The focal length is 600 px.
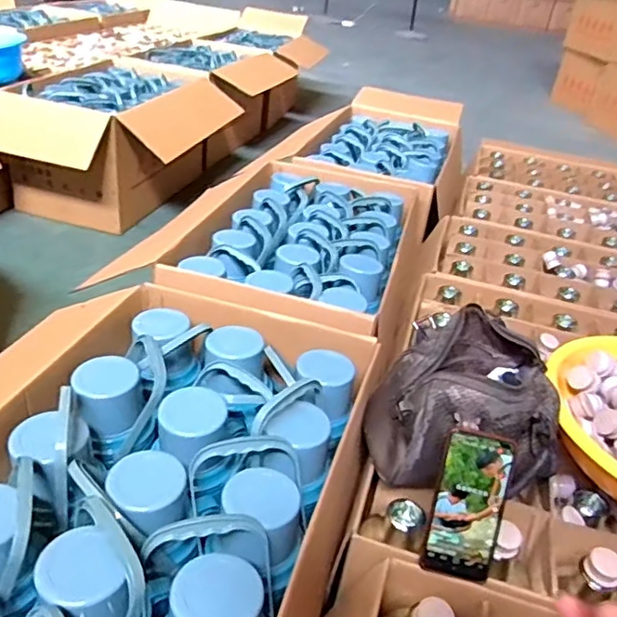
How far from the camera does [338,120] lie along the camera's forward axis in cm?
203.7

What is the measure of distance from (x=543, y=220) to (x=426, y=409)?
1.112 metres

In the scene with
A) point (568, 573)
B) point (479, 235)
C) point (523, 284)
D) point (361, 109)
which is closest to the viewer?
point (568, 573)

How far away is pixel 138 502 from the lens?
2.212 feet

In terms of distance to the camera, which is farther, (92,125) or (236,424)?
(92,125)

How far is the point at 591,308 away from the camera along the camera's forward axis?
4.061ft

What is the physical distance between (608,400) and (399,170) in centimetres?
99.5

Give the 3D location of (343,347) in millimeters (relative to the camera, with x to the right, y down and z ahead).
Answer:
(55, 60, 934)

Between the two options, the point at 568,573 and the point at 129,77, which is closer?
the point at 568,573

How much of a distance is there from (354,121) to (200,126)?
55.9 centimetres

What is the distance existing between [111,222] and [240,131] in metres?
0.936

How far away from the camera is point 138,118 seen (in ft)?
6.325

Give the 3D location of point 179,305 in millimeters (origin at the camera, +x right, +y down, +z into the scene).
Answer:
(-211, -5, 979)

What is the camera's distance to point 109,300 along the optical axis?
3.304 ft

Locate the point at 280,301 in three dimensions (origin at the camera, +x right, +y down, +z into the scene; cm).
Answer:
(-4.8, -1.2, 100.6)

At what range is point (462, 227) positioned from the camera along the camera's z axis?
152.6 cm

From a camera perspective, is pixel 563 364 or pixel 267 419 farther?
pixel 563 364

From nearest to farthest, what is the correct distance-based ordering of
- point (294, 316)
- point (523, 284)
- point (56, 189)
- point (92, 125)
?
point (294, 316), point (523, 284), point (92, 125), point (56, 189)

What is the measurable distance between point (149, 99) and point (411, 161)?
885 millimetres

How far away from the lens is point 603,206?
174.6 centimetres

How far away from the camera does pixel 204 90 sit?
2.127 meters

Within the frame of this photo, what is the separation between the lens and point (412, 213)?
61.28 inches

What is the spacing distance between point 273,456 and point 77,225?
58.70 inches
